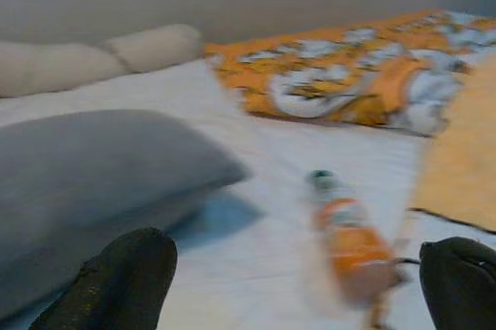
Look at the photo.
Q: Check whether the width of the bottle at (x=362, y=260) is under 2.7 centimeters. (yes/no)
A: No
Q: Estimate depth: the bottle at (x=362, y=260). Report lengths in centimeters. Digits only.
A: 34.5
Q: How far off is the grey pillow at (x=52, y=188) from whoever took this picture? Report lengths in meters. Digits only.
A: 0.356
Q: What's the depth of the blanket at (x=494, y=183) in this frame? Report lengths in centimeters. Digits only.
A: 43.4
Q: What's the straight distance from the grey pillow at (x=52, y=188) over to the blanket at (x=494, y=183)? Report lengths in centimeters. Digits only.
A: 45.6
